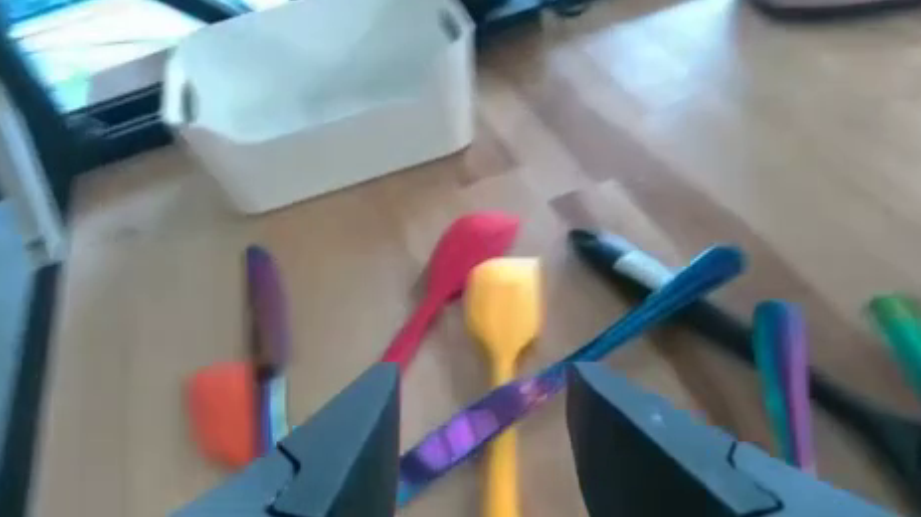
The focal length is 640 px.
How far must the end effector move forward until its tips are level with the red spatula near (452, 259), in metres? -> 0.254m more.
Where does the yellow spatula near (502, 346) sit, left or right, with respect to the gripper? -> That's right.
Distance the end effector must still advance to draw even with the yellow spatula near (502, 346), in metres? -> Still 0.193m.
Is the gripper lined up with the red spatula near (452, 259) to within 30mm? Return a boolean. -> false
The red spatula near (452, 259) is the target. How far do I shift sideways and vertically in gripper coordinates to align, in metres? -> Go 0.001m right and 0.067m down.
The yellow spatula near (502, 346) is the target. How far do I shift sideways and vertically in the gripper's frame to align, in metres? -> Shift 0.024m right and 0.092m down.
